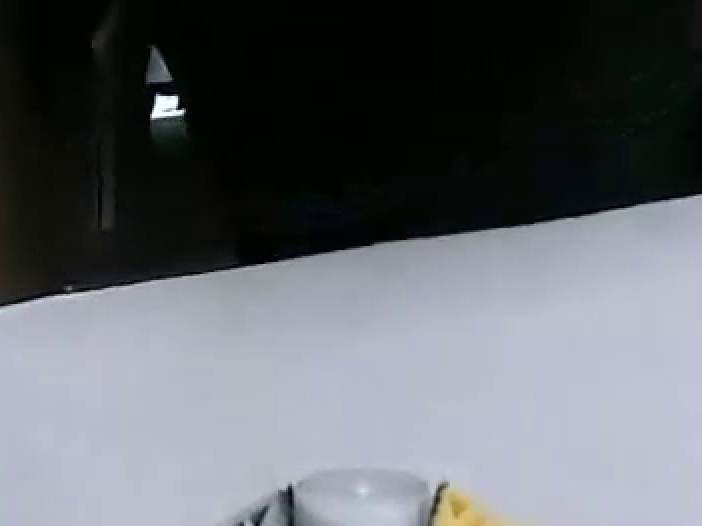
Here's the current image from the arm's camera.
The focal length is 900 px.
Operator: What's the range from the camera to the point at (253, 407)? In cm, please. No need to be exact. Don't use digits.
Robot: forty centimetres
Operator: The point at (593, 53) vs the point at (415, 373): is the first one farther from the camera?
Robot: yes
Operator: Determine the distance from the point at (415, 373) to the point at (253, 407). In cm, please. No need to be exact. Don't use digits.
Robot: eight centimetres
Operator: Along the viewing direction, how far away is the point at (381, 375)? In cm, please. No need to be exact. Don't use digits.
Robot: forty-one centimetres
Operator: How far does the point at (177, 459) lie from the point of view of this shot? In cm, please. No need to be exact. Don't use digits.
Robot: thirty-nine centimetres
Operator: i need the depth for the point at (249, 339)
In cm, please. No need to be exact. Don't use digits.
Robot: forty-two centimetres
